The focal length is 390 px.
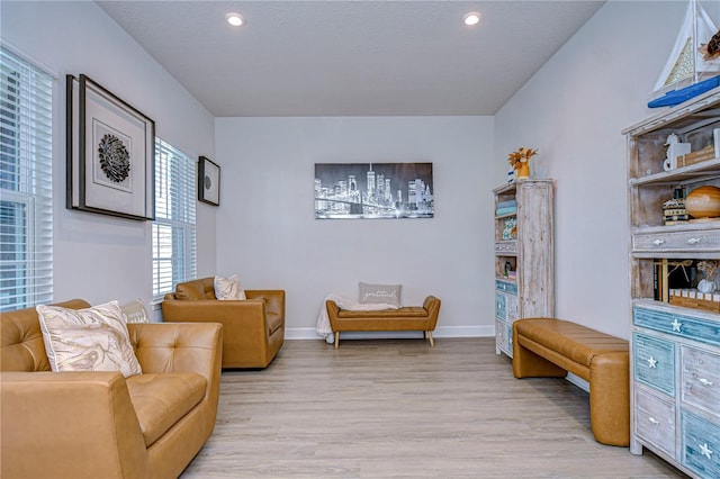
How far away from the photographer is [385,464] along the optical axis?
211cm

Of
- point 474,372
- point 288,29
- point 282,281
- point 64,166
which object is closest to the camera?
point 64,166

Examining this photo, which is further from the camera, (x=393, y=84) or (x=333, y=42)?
(x=393, y=84)

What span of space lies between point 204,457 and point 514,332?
8.44 feet

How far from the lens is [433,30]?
3074 millimetres

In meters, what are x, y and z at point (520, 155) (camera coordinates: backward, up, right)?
(-3.81, 0.83, 1.58)

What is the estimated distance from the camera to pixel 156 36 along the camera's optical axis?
3131 mm

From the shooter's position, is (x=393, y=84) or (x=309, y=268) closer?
(x=393, y=84)

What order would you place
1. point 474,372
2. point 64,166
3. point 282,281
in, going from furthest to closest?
1. point 282,281
2. point 474,372
3. point 64,166

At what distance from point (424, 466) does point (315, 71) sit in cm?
341

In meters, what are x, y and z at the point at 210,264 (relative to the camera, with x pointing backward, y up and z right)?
(-4.88, -0.32, -1.88)

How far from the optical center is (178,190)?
160 inches

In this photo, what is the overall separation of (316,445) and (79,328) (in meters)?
1.44

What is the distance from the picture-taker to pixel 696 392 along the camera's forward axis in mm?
1770

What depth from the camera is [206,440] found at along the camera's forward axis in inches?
87.3

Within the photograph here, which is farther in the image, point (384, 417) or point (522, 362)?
point (522, 362)

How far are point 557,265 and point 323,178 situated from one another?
2.95 metres

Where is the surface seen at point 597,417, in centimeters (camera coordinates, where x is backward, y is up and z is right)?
(-228, -105, 140)

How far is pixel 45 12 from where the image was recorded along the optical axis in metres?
2.26

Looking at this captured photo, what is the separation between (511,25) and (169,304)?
373cm

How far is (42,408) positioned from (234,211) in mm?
3883

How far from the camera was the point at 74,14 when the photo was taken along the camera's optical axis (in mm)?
2508

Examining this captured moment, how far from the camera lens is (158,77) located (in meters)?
3.58
